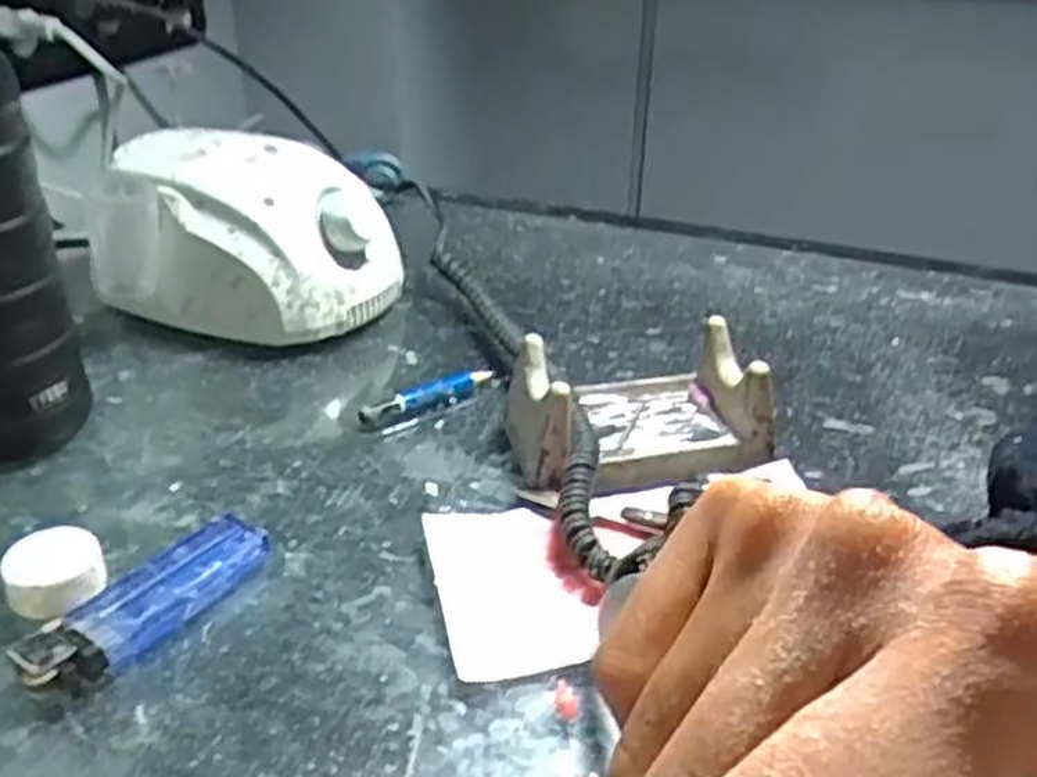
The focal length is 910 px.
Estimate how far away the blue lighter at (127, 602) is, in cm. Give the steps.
Edge pixels: (25, 684), (266, 535)
Actual size ≈ 8.9 cm
Size in pixels = √((266 - 25)² + (684 - 535)²) = 283 px
Depth = focal length · actual size / size in pixels = 910 · 8.9 / 283 = 28.6 cm
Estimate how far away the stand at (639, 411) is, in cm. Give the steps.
Edge pixels: (505, 421), (774, 394)
Actual size ≈ 11.0 cm
Size in pixels = √((774 - 505)² + (421 - 394)²) = 270 px
Depth = focal length · actual size / size in pixels = 910 · 11.0 / 270 = 37.1 cm
